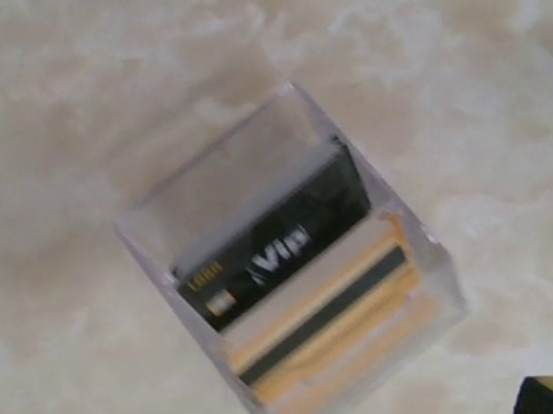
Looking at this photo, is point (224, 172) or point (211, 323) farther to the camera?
point (224, 172)

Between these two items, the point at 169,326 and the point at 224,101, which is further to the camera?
the point at 224,101

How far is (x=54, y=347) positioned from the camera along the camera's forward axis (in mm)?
314

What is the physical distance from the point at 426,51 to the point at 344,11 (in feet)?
0.17

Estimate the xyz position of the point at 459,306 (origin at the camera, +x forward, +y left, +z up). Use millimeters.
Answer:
(299, -83, -45)

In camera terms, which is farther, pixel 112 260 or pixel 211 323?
pixel 112 260

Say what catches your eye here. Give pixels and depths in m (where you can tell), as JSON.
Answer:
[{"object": "tan card", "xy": [333, 306], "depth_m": 0.260}, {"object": "clear plastic tray", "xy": [284, 265]}]

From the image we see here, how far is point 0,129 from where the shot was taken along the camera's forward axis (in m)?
0.36

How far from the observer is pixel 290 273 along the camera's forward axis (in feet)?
0.92

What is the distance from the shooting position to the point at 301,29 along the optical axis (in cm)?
35.2

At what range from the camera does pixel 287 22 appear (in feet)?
1.16

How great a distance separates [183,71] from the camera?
35.3 cm

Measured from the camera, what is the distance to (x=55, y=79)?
14.26 inches

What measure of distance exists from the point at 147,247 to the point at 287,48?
0.14 meters

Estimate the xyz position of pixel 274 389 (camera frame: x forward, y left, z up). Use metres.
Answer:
(0.269, 0.001, -0.077)

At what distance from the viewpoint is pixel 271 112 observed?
13.34 inches

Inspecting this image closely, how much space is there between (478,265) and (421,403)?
0.226ft

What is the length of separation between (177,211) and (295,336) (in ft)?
0.34
